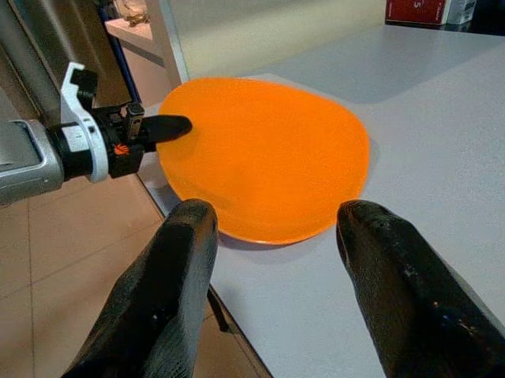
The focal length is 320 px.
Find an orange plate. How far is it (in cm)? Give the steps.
Location: (272, 153)
Edge pixels: (158, 149), (365, 174)
Size in pixels = √((365 − 158)² + (174 − 149)²) = 209 px
True size ≈ 19.8 cm
Distance from the camera = focal length × true size ÷ size in pixels = 320 × 19.8 ÷ 209 = 30.3 cm
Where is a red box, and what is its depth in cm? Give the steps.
Location: (411, 13)
Edge pixels: (386, 12), (448, 12)
Size in pixels = 448 − 386 = 62 px
True size ≈ 15.0 cm
Distance from the camera = focal length × true size ÷ size in pixels = 320 × 15.0 ÷ 62 = 77.4 cm
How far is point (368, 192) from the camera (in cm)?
29.3
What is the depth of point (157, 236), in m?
0.07
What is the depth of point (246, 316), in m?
0.22
